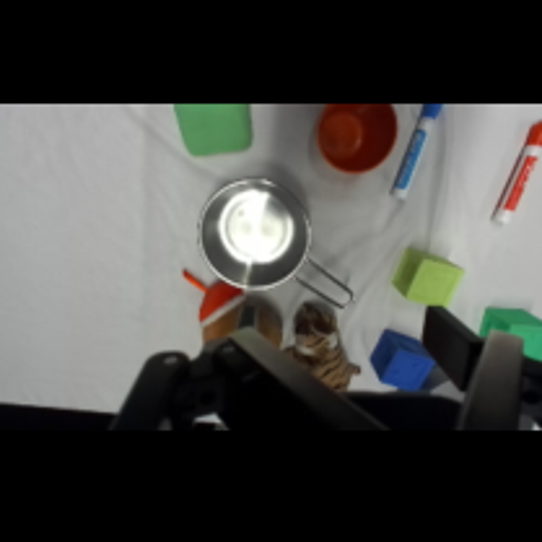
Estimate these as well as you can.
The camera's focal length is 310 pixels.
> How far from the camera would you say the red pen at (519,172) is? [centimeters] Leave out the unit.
36.8
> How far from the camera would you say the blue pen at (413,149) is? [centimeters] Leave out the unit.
36.4
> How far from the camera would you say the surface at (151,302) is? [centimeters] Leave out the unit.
44.2
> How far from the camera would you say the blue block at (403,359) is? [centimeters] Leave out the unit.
41.0
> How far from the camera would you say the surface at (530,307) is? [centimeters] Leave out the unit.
43.4
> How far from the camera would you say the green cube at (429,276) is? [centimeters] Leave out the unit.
37.4
